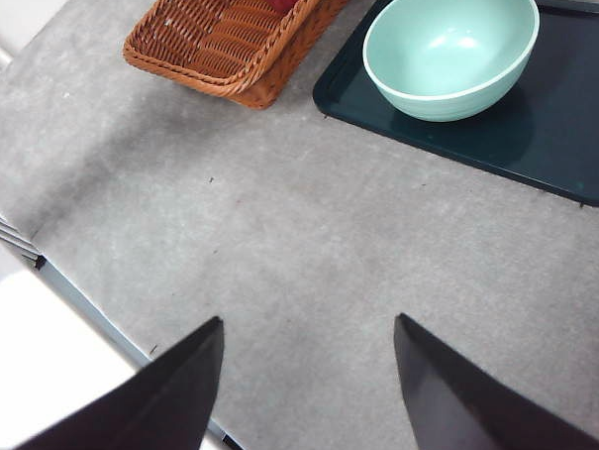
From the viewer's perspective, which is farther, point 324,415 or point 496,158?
point 496,158

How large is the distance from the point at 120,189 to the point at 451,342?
1.161 feet

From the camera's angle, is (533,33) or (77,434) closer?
(77,434)

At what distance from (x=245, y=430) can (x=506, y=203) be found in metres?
0.237

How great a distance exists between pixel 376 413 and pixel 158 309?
0.199 metres

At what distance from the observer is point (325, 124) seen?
40.2 centimetres

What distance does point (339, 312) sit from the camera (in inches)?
12.49

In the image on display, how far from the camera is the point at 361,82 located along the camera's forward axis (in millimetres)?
405

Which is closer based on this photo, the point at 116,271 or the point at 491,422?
the point at 491,422

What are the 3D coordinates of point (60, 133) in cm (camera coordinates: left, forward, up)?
(29.2, 55.4, 11.2)

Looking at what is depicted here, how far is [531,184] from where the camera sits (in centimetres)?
30.5

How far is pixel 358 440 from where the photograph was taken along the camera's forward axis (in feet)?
0.910

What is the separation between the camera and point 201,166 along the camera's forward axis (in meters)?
0.437

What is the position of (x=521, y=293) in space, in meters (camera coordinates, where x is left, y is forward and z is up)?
(-0.139, 0.279, -0.043)

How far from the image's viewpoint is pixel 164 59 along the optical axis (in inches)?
19.31

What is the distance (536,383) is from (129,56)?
0.452 m

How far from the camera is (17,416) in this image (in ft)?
1.265

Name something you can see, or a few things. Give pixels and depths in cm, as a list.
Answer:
- basket [231,36]: 49.8 cm
- bowl [451,50]: 36.8 cm
- tray [548,135]: 31.4 cm
